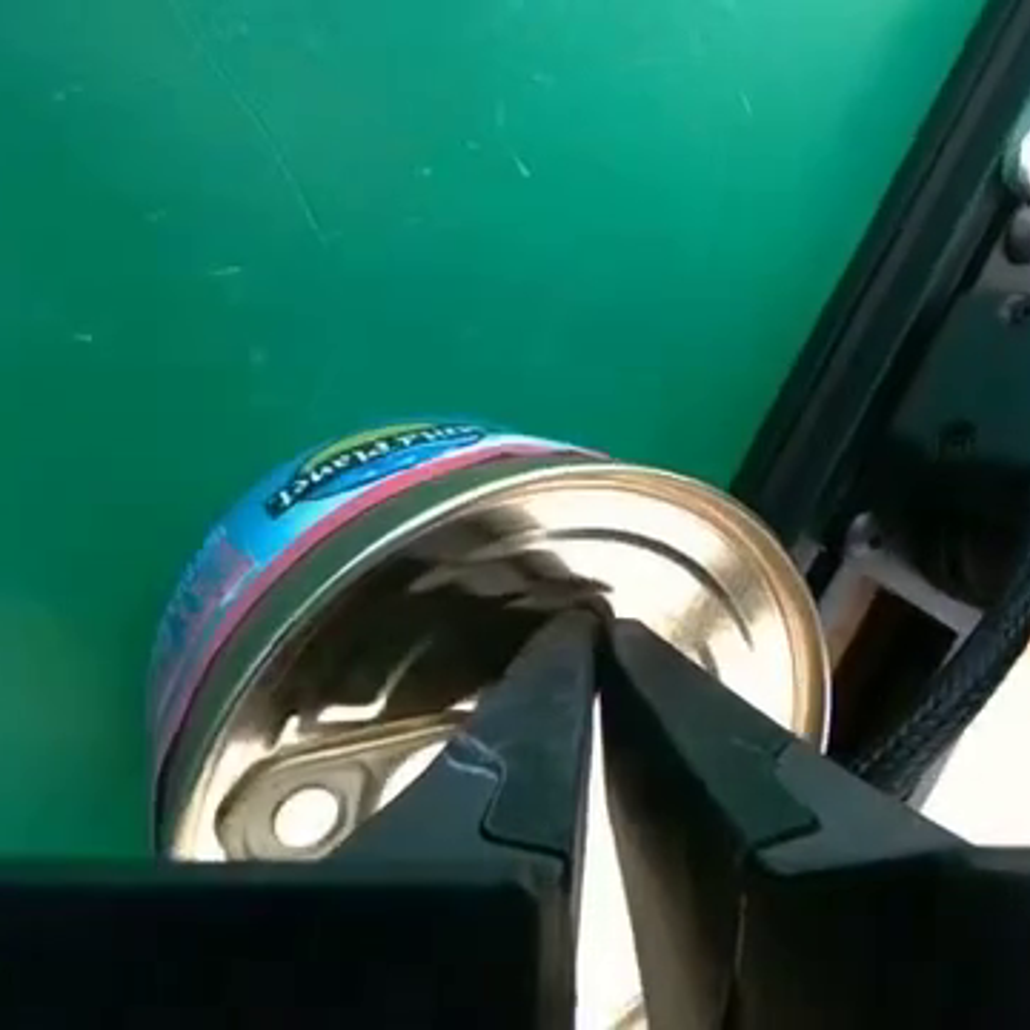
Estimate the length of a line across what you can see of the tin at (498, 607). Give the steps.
Actual span ≈ 7.5 cm
Edge pixels: (150, 689), (776, 542)
Apparent span = √((776 − 150)² + (689 − 542)²) = 643 px
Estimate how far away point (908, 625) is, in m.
0.183
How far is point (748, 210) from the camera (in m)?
0.141
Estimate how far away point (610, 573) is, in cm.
10.5
